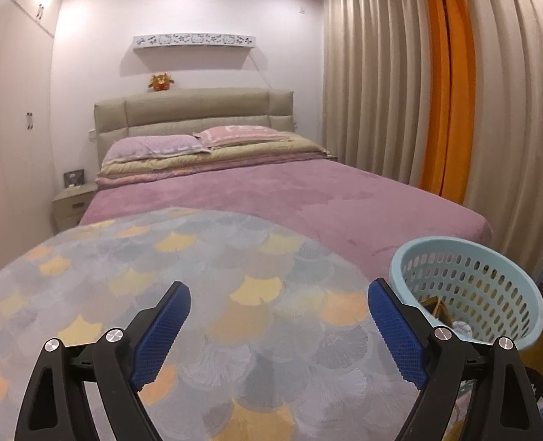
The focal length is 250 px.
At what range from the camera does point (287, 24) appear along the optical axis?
2.140 m

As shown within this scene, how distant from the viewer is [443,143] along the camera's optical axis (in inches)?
57.94

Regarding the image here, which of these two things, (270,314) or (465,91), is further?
(465,91)

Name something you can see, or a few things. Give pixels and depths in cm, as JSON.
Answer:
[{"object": "pale blue perforated plastic basket", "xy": [478, 296], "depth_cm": 33.3}]

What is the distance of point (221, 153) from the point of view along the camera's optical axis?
1.611 m

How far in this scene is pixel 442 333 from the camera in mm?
64

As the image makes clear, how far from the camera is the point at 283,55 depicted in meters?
2.278

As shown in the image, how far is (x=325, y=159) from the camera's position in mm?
2024

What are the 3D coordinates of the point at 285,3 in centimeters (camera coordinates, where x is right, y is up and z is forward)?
(12.4, 244.9, 201.5)

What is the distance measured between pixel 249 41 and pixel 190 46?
578mm

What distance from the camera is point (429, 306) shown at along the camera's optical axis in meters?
0.246

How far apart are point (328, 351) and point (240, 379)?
75 millimetres

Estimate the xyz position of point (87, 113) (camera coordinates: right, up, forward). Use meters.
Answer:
(-1.689, 0.956, 1.651)

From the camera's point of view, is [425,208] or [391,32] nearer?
[425,208]

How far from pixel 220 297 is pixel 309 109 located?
9.171 feet

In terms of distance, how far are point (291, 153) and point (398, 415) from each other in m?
1.847

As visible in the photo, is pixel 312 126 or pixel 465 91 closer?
pixel 465 91

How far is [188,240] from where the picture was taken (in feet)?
1.103
